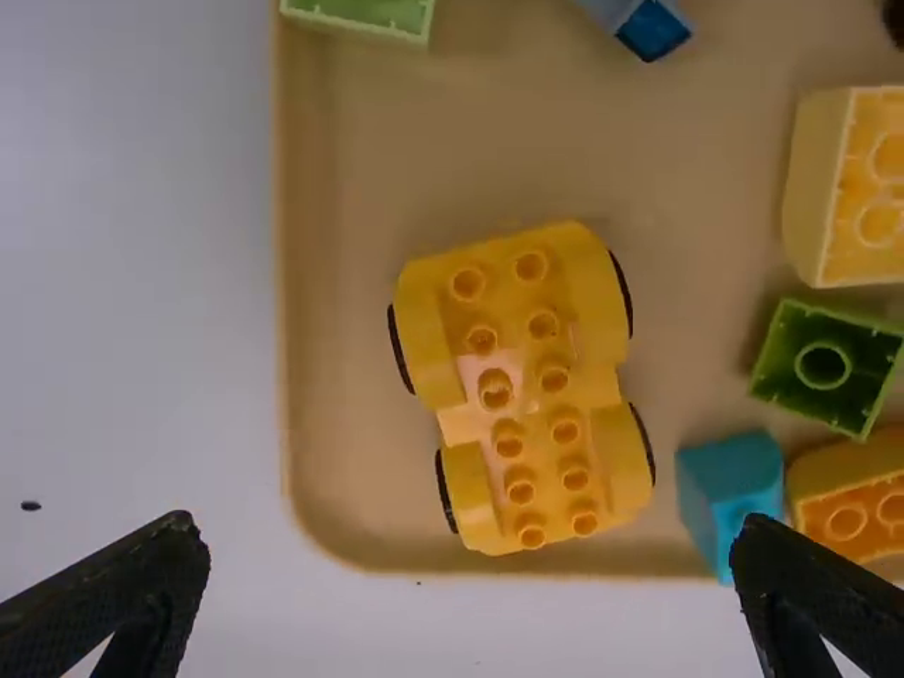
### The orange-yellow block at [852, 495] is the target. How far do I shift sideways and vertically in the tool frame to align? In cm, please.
right: 12.1cm, down: 4.5cm

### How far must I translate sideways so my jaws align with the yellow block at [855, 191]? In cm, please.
right: 10.0cm

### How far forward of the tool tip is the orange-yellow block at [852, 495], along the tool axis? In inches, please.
2.5in

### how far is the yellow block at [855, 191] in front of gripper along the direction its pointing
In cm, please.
7.3cm

